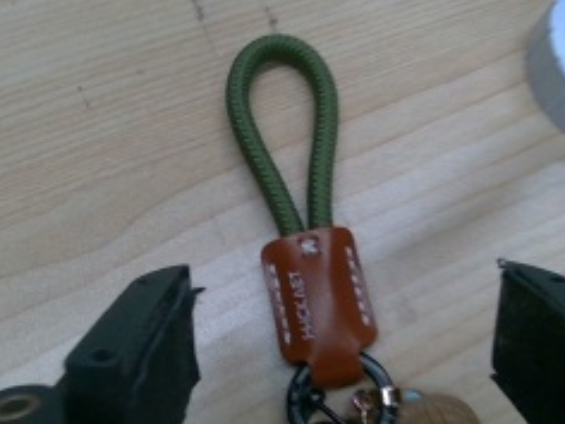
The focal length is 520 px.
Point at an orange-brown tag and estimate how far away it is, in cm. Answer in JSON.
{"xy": [324, 324], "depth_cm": 13.1}
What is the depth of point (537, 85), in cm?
15.6
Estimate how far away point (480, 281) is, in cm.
14.4
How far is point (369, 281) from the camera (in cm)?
14.4
